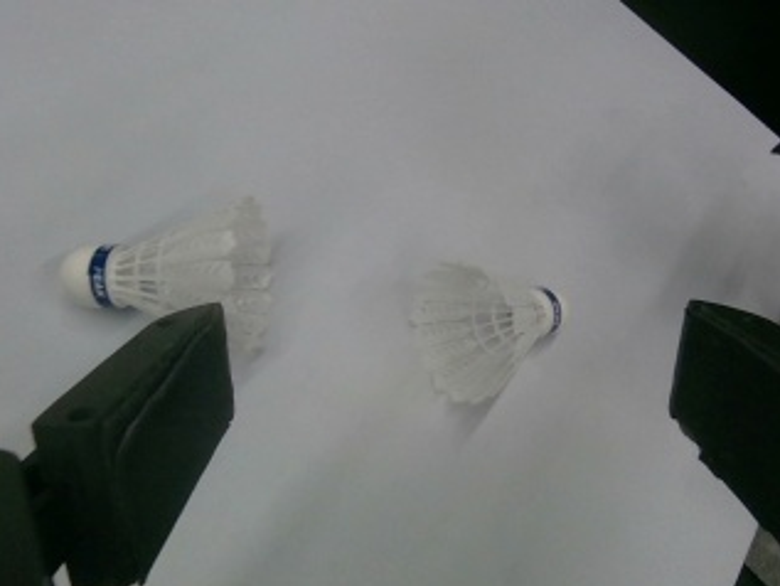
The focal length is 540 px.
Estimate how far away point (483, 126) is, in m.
0.34
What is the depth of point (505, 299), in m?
0.28
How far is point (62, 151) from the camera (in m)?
0.25
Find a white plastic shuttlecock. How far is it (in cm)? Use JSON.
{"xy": [483, 316], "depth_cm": 28.1}
